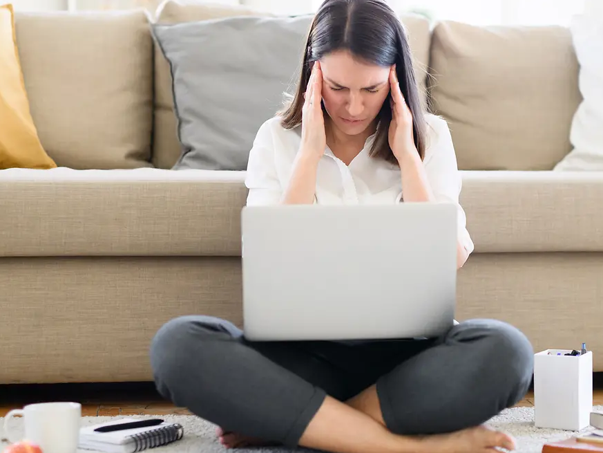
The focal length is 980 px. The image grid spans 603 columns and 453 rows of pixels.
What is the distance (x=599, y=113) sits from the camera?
258cm

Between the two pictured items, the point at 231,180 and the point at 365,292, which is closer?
the point at 365,292

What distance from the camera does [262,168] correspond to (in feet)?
6.00

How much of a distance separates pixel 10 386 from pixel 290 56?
106 centimetres

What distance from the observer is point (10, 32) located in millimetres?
2600

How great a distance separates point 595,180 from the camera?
2.08 metres

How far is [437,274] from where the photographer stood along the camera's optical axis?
1428 mm

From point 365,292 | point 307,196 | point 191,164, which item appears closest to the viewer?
point 365,292

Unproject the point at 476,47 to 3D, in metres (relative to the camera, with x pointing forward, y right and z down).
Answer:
(2.71, 0.49, -0.50)

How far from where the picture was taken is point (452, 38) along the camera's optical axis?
2.71 meters

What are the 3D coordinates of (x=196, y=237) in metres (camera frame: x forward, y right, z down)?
(1.99, -0.21, 0.02)

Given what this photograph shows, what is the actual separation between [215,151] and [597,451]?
4.30ft

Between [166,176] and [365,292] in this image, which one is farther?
[166,176]

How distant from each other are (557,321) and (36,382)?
1.09 metres

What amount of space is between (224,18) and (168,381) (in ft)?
4.41

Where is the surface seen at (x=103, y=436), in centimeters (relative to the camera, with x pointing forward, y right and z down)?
(162, -32, 34)

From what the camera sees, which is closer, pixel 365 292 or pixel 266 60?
pixel 365 292

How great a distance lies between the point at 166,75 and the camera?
2668 mm

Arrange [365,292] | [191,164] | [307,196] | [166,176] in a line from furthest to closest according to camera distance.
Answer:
[191,164], [166,176], [307,196], [365,292]

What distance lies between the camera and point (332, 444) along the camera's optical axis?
1.52 metres

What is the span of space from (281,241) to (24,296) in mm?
800

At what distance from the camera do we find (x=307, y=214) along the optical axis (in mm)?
1401

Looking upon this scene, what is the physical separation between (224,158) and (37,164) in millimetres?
467
